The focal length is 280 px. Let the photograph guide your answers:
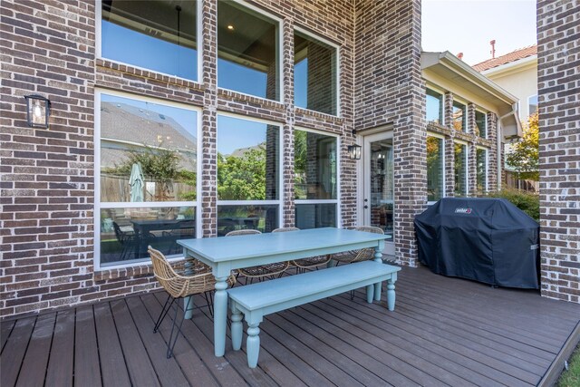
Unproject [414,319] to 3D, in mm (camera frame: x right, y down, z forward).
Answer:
(1262, 1276, 2842)

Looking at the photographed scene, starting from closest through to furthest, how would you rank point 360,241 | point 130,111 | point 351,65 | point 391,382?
point 391,382, point 360,241, point 130,111, point 351,65

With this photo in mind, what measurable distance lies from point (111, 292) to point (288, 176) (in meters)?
3.02

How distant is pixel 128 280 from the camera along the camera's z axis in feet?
11.3

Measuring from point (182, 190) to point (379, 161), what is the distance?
12.5 feet

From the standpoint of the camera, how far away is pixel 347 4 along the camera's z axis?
5871mm

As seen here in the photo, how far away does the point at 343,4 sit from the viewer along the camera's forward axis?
5.81 metres

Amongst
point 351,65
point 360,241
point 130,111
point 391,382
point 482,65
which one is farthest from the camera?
point 482,65

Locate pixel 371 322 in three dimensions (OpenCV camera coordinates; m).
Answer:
(0.81, 1.28, 2.79)

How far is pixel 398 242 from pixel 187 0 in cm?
533

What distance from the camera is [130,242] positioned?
3.59 m

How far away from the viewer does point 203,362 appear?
2094mm

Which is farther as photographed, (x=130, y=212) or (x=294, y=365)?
(x=130, y=212)

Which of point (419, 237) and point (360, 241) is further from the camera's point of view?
point (419, 237)

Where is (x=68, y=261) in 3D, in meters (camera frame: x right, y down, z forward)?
(-2.45, 0.75, 3.11)

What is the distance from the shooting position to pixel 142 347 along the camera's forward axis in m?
2.29

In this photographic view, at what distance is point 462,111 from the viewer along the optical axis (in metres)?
6.83

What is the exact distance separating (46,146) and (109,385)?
256 centimetres

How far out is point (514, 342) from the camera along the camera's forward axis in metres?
2.39

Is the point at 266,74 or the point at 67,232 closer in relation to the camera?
the point at 67,232

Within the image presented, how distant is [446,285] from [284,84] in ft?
13.4

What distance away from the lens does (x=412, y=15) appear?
486 cm

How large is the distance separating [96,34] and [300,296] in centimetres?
385
